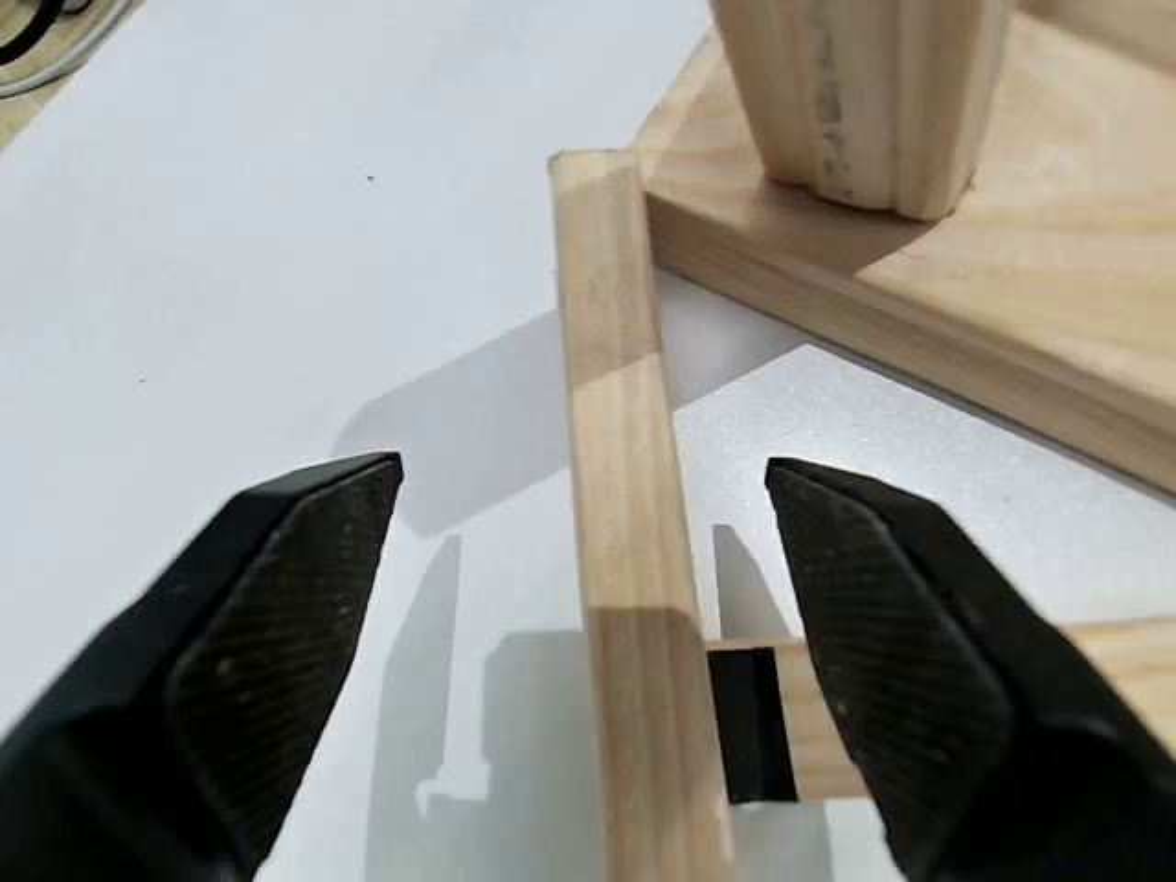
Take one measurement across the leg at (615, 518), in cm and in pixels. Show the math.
Real span: about 2.0 cm
Opposite edges: (575, 522), (683, 513)
Span in pixels = sqrt((683 - 575)^2 + (522 - 513)^2) = 108 px
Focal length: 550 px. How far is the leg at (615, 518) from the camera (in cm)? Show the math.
Depth = focal length * real span / span in pixels = 550 * 2.0 / 108 = 10.2 cm
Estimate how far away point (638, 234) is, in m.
0.120
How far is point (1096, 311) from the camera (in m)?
0.101
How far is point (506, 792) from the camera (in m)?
0.128
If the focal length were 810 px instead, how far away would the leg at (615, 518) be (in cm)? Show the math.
Depth = focal length * real span / span in pixels = 810 * 2.0 / 108 = 15.0 cm
